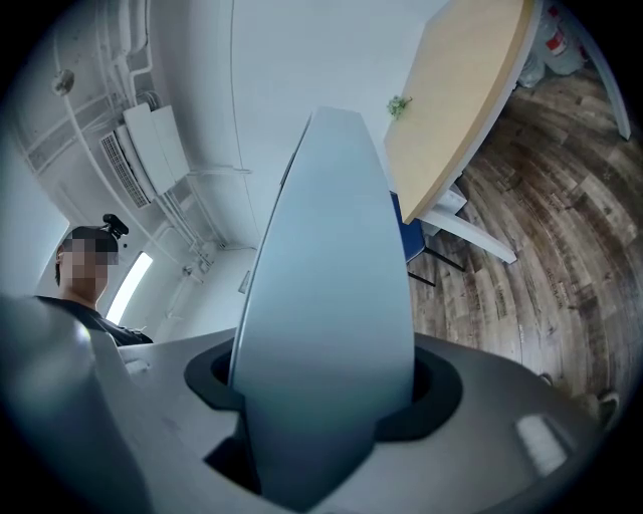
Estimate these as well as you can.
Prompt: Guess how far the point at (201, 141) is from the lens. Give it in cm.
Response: 131.8

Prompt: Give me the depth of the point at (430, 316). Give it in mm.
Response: 1062

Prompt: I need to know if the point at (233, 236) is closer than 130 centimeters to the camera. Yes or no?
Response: No.

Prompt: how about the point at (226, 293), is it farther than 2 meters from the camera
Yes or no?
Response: Yes.

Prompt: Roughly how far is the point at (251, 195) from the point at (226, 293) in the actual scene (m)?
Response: 1.930

